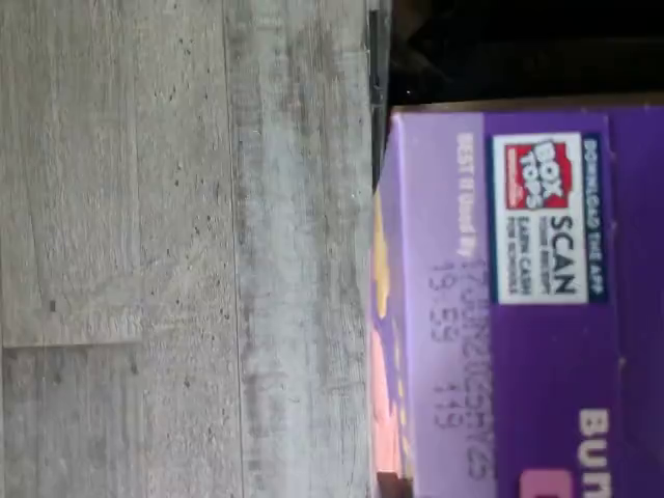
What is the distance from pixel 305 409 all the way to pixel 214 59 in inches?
8.53

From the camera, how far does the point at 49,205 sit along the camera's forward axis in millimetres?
380

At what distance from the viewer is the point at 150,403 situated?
37.1cm

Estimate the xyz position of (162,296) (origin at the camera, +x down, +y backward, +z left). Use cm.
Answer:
(2.1, -37.5, 10.7)

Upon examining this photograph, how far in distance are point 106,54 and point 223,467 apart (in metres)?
0.257

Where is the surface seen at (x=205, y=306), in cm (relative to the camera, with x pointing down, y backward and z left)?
(2.8, -37.4, 8.1)

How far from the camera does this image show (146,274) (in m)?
0.376

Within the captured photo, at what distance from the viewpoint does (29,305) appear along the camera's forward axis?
37.8 cm

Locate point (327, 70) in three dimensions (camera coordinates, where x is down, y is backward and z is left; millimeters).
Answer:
(-115, -378, 8)

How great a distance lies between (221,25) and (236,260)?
143 millimetres

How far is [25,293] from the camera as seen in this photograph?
378mm

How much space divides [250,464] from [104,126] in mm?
220

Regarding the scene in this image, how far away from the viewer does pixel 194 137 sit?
37.9cm

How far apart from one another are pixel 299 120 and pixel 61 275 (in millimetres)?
170

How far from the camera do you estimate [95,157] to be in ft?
1.248

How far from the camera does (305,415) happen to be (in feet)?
1.209

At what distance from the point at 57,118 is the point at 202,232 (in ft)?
0.371

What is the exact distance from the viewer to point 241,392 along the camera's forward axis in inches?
14.58
